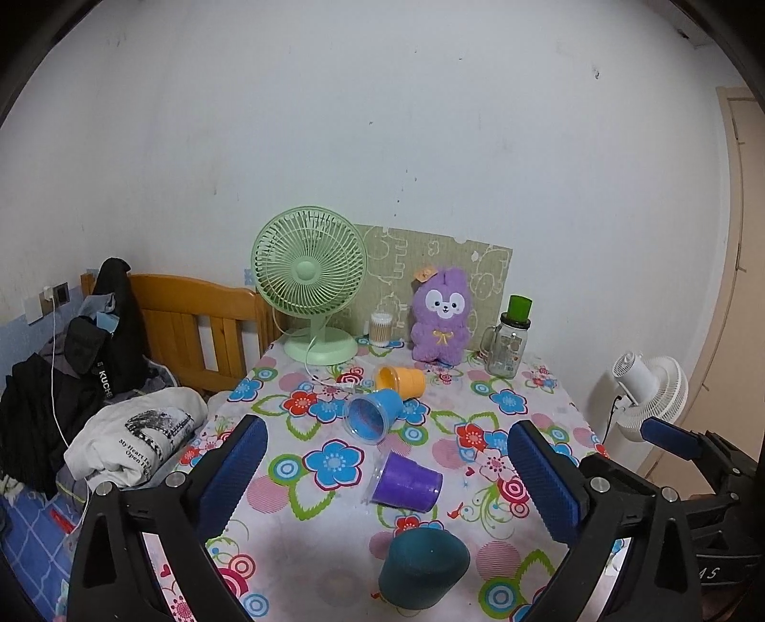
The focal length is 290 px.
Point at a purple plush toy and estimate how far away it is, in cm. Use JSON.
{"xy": [442, 299], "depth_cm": 66.1}
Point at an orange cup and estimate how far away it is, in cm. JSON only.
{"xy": [407, 381], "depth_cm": 50.4}
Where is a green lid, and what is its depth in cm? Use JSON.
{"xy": [519, 307], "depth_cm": 59.3}
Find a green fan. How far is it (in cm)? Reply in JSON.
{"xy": [309, 255], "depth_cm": 49.0}
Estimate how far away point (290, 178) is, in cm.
62.9
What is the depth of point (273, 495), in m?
0.31
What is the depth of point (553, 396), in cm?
58.8
